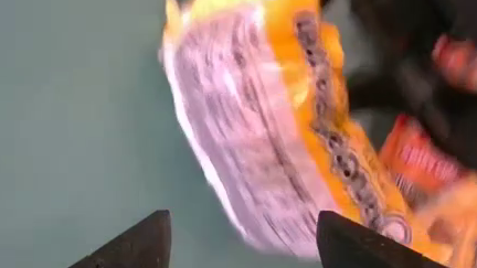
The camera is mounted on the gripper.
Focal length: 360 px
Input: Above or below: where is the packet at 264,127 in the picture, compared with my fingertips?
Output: The packet at 264,127 appears above the fingertips in the picture.
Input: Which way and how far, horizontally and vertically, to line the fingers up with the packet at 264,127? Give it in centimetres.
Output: It needs 0.8 centimetres to the right and 2.4 centimetres up.
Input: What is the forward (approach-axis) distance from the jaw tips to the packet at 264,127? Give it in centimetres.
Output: Approx. 2.9 centimetres.
